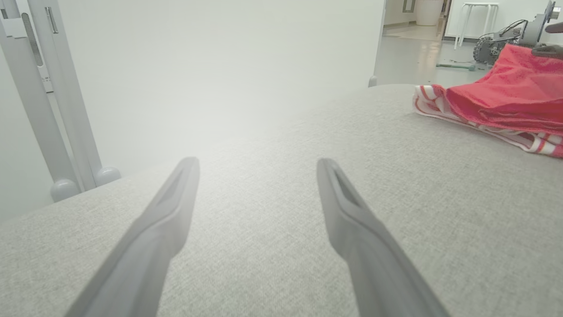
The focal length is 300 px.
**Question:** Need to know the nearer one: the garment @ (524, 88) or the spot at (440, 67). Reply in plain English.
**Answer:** The garment @ (524, 88) sits closer.

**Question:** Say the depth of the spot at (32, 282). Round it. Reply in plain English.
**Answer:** It's roughly 0.14 m from the lens.

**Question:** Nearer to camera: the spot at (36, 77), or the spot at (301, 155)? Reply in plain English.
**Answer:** Should be the spot at (301, 155).

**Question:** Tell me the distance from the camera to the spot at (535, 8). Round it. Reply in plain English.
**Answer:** 2.85 m.

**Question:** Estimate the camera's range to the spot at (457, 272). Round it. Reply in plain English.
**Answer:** Around 0.15 m.

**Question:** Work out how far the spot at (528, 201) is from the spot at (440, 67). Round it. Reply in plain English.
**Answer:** About 2.74 m, straight-line.

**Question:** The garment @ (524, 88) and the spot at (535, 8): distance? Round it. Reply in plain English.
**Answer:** Straight line: 3.55 m.

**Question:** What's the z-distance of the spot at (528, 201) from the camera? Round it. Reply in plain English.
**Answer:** I'd estimate 0.21 m.

